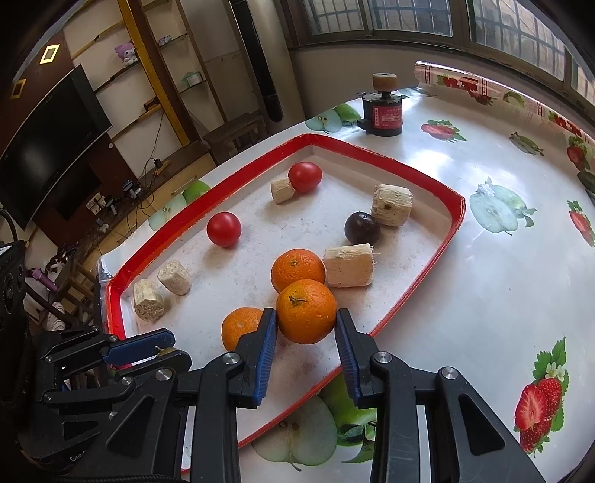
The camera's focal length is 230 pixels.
Camera distance of the red-rimmed white tray at (396, 263)?
It's 16 cm away.
Need to know the nearer one: pixel (156, 178) or pixel (302, 393).
The closer one is pixel (302, 393).
Given pixel (301, 407) and pixel (383, 66), return the one closer to the camera.
Pixel (301, 407) is closer.
Which sits in front relative to the camera, pixel (396, 183) or pixel (356, 237)?
Going with pixel (356, 237).
Please give distance of pixel (383, 66) from the red-rimmed white tray at (396, 263).
About 152 cm, straight-line.
What's the camera's distance to pixel (453, 192)?
Depth: 15 cm.
